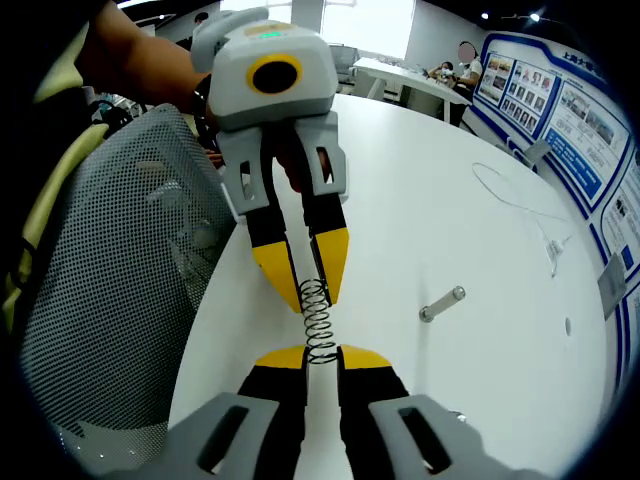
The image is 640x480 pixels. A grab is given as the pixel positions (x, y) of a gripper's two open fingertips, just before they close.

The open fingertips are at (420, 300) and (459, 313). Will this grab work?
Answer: Yes

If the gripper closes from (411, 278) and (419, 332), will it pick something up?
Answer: No

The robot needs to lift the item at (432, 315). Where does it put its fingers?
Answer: [[428, 329], [449, 283]]

